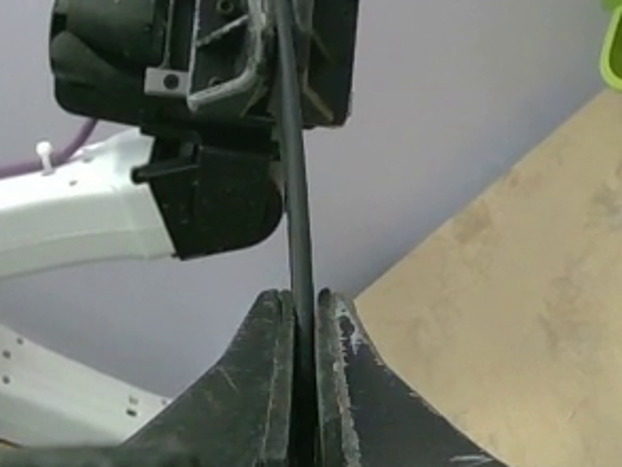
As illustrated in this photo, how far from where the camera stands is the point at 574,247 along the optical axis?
26.84 inches

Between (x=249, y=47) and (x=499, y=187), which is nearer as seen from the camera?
(x=249, y=47)

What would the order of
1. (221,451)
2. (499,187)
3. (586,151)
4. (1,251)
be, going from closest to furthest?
(221,451)
(1,251)
(586,151)
(499,187)

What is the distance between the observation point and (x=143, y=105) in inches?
15.78

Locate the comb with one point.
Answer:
(296, 194)

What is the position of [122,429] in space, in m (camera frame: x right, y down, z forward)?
(-0.123, 0.128, 0.549)

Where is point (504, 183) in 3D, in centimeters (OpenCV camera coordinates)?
(18.6, -4.8, 80.3)

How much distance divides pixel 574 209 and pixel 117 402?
40.5 cm

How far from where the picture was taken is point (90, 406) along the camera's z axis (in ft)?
1.79

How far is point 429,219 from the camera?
33.95 inches

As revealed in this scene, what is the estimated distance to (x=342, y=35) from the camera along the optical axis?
31.9 cm

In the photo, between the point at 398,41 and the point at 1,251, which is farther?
the point at 398,41

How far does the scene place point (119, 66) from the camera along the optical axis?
0.39 m

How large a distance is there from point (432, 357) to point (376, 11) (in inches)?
12.20

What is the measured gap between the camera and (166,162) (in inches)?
16.52

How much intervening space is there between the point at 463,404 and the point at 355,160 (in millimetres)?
268

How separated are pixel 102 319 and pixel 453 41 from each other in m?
0.46

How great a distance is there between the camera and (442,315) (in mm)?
750
